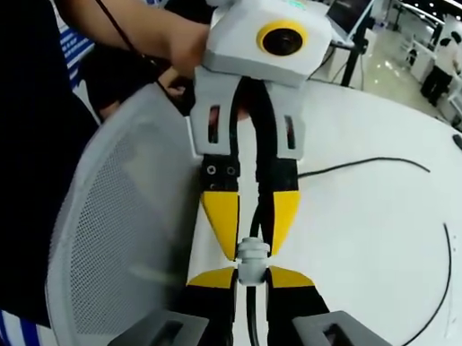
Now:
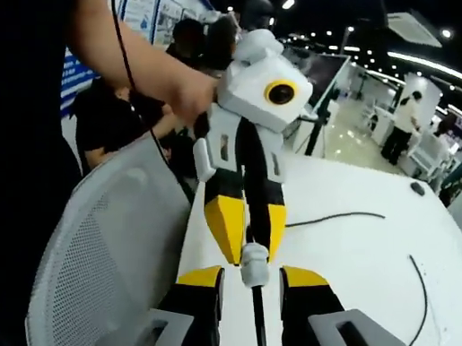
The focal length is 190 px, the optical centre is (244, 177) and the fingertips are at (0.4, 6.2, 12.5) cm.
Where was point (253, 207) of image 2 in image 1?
[262, 188]
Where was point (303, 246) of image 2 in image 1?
[333, 195]
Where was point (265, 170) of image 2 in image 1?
[275, 145]
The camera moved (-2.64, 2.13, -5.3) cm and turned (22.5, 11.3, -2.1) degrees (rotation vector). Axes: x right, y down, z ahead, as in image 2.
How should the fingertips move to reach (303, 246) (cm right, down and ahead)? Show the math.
In image 1: (333, 195)
Lens distortion: too large to triangulate
Estimated depth ≈ 35.2 cm
Right of the camera ≈ 11.9 cm
Down from the camera ≈ 13.9 cm
From the fingertips = (right, down, depth) - fingertips = (11.9, 13.9, 35.2) - (0.4, 6.2, 12.5) = (11.5, 7.7, 22.7) cm
Is that point where the fingertips would close? no
